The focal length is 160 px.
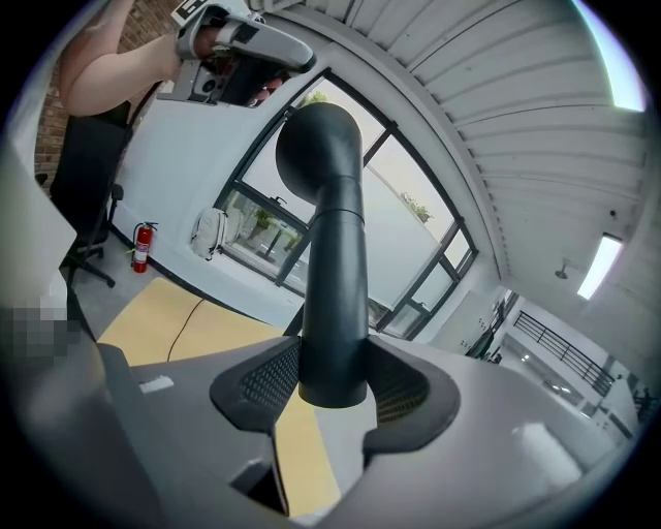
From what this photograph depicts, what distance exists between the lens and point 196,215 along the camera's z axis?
1.03 m

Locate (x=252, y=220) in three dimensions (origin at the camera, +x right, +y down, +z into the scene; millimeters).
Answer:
(-772, -393, 1393)

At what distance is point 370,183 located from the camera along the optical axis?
60.20 inches

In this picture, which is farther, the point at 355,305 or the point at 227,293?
the point at 227,293

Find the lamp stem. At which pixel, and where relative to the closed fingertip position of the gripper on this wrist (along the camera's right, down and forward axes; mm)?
(333, 262), offset (8, -52, 2)

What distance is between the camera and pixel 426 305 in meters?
2.36

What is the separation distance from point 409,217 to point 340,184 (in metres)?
1.95

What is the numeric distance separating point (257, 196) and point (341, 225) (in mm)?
1498

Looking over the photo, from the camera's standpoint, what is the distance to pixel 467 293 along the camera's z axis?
2.07 m

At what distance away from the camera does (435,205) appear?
180.1 centimetres

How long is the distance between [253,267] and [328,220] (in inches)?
63.29

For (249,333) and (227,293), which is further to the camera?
(227,293)

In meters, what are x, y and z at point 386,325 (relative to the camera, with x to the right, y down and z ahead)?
(0.809, 0.961, 2.143)

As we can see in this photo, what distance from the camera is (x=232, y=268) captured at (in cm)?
134.4

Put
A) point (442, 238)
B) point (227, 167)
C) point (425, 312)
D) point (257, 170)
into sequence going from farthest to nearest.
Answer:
point (425, 312)
point (442, 238)
point (257, 170)
point (227, 167)

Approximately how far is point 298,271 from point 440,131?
2103 mm

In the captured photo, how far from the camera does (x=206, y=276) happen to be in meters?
1.18

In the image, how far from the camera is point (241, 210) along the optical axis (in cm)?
133.3
